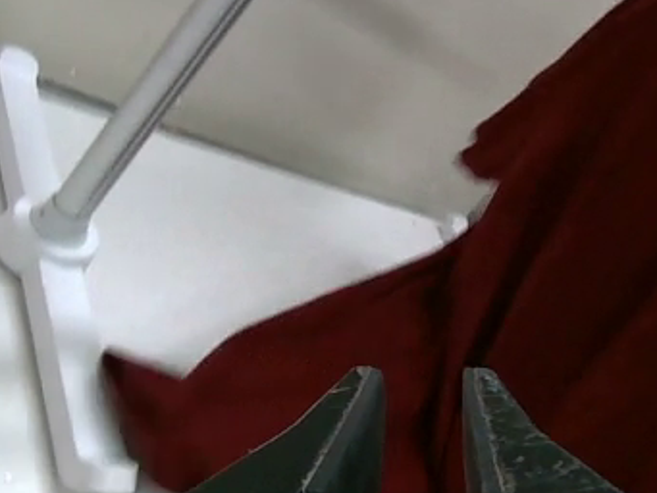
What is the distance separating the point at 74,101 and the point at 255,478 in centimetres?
62.6

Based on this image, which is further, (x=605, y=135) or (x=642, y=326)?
(x=605, y=135)

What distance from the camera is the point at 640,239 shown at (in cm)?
49.9

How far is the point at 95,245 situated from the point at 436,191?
0.56 m

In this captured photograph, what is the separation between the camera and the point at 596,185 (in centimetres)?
52.5

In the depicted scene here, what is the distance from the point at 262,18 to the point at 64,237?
11.97 inches

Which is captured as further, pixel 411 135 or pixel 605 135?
pixel 411 135

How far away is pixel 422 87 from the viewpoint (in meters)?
0.84

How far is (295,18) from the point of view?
2.344 feet

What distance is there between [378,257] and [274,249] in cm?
15.3

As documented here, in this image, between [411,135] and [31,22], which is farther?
[411,135]

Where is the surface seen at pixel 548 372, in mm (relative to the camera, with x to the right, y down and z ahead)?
(156, 90, 518)

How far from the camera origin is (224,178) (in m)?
0.73

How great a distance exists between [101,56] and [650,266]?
475mm

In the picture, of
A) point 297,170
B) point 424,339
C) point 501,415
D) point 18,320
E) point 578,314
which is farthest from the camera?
point 297,170

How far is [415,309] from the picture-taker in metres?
0.58

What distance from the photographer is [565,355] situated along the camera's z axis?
515mm

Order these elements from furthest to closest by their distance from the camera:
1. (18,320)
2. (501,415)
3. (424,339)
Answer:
(424,339)
(18,320)
(501,415)

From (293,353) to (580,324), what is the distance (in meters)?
0.20

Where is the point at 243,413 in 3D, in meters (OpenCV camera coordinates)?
(-0.052, 0.105, 0.483)

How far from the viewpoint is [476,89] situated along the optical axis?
2.893 ft

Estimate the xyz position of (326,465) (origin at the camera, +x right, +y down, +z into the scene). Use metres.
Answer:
(0.000, 0.027, 0.093)

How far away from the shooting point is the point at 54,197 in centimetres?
49.3
